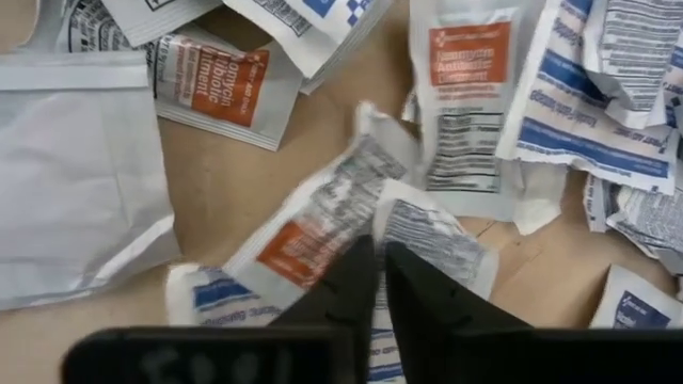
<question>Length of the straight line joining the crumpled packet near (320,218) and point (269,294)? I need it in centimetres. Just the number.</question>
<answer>2.6</answer>
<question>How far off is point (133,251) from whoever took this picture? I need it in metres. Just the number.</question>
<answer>0.087</answer>
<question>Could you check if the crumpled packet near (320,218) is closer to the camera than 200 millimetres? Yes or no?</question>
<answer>yes</answer>
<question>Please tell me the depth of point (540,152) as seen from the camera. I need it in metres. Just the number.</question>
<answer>0.100</answer>
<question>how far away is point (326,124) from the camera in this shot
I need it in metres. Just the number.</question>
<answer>0.097</answer>
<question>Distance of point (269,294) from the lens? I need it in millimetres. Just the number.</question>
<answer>98</answer>
